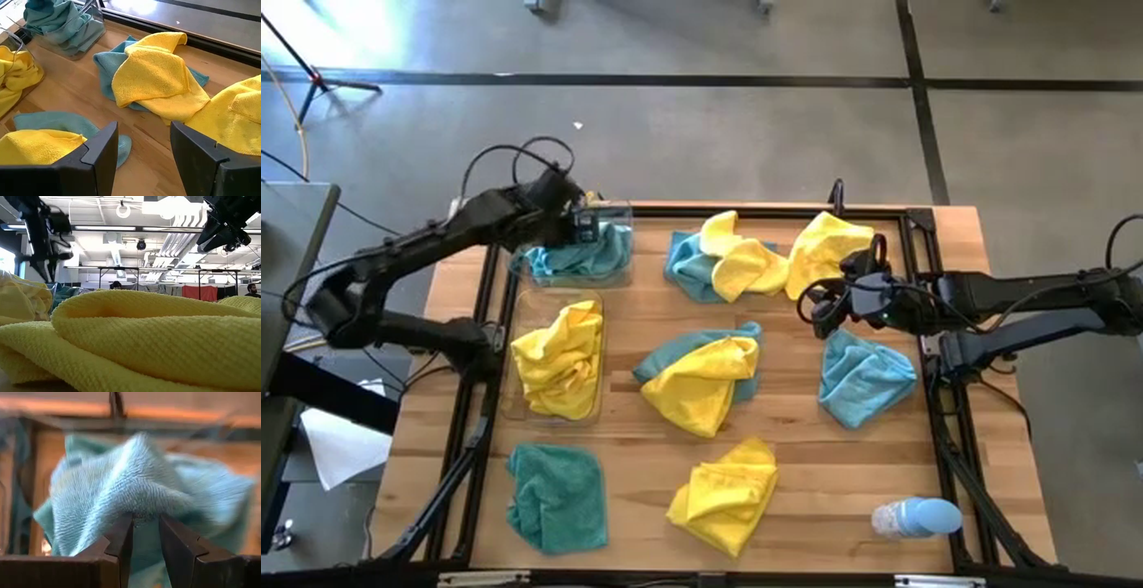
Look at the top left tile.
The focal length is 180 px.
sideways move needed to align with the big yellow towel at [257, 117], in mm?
189 mm to the right.
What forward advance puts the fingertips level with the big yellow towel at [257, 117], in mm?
151 mm along the approach axis.
